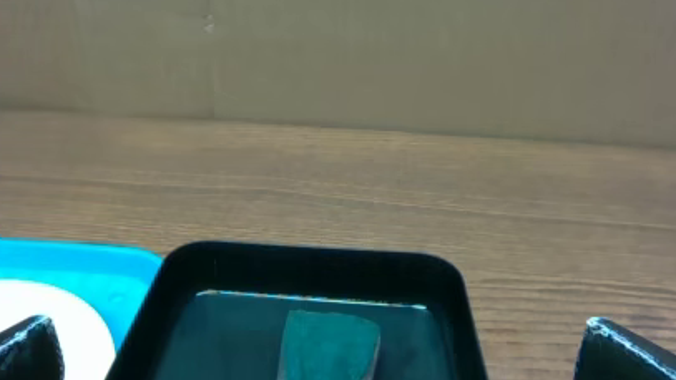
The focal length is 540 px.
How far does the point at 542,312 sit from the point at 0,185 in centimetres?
47.5

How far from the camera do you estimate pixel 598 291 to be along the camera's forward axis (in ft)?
1.31

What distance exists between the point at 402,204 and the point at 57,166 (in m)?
0.34

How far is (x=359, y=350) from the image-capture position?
0.30 m

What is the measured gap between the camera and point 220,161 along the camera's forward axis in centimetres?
54.9

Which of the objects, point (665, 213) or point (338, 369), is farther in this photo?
point (665, 213)

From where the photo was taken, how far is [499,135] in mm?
630

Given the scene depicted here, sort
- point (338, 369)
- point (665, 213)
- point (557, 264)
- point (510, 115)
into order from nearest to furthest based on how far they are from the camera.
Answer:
1. point (338, 369)
2. point (557, 264)
3. point (665, 213)
4. point (510, 115)

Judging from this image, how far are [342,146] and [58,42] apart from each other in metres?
0.35

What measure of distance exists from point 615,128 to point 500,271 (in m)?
0.31

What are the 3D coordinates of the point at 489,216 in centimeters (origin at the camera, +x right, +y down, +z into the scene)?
(13.1, 2.2, 48.0)

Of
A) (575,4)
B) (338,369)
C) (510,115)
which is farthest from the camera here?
(510,115)

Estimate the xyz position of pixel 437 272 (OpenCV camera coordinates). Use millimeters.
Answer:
(63, 52, 352)

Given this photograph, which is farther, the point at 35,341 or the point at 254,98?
the point at 254,98

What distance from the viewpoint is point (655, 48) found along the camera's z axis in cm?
56.7

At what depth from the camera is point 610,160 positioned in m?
0.59

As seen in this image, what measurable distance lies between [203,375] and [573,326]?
0.24m

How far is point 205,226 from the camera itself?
44.7 cm

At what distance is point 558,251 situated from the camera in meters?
0.44

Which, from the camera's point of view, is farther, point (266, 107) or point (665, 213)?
point (266, 107)

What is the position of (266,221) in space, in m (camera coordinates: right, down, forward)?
(-0.061, 0.026, 0.459)

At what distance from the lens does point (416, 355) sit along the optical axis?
33.5 centimetres

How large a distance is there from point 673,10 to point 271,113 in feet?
1.44
